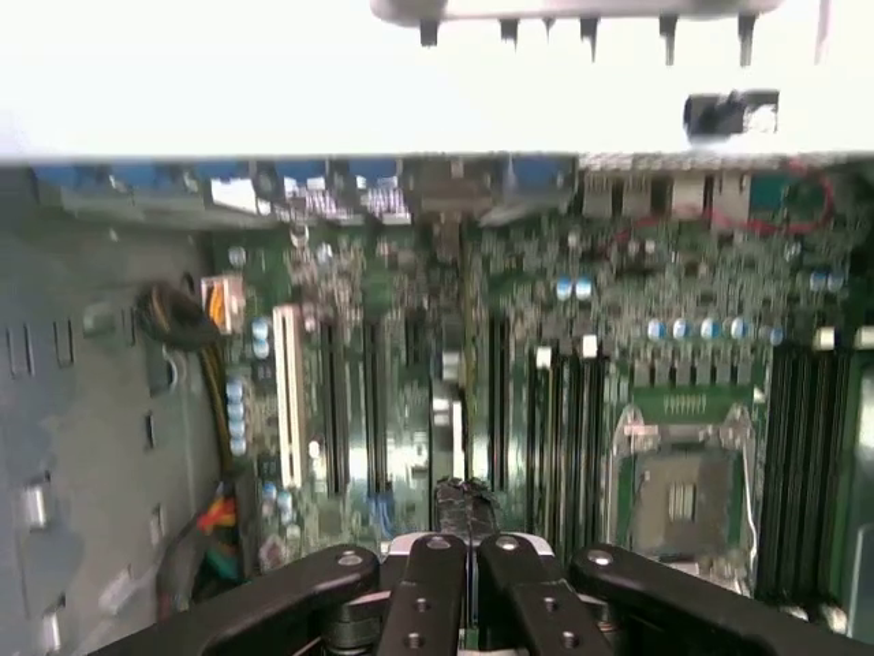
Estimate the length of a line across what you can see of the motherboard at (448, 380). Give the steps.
Physical size ≈ 31.1 cm
Opposite edges: (229, 379), (849, 383)
Size in the image = √((849 - 229)² + (383 - 379)²) = 620 px
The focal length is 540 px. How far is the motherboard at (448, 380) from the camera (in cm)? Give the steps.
Distance from the camera = focal length × physical size / size in the image = 540 × 31.1 / 620 = 27.1 cm
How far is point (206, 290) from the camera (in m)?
0.237
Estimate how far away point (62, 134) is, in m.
0.106
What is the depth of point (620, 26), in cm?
26.5
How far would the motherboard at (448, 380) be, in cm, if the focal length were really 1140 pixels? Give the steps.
Distance from the camera = focal length × physical size / size in the image = 1140 × 31.1 / 620 = 57.2 cm
